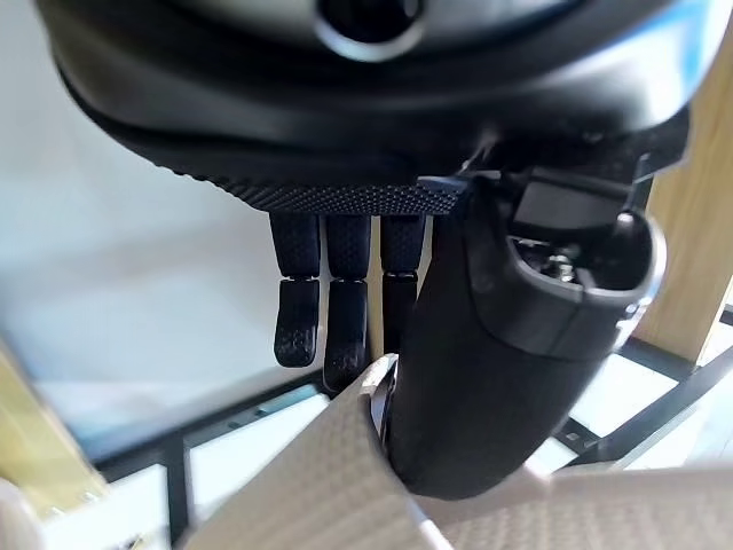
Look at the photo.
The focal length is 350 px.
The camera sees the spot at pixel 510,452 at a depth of 0.068 m.
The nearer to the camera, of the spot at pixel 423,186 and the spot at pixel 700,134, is the spot at pixel 423,186.
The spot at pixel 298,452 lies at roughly 0.085 m from the camera.
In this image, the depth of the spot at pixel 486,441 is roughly 0.068 m.
